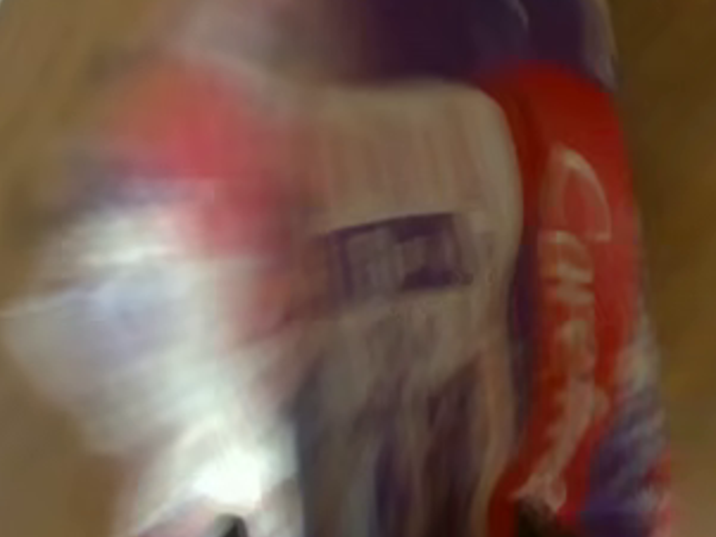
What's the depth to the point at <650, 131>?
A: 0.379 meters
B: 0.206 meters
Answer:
B
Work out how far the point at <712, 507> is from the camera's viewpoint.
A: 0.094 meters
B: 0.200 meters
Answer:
B
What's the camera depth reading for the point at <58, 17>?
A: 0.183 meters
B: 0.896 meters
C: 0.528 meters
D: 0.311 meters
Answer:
D
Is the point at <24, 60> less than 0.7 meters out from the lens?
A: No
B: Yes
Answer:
B
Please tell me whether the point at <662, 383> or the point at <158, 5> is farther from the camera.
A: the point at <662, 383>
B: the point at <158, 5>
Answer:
B
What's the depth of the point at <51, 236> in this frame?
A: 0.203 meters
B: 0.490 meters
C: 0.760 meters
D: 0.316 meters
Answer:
D
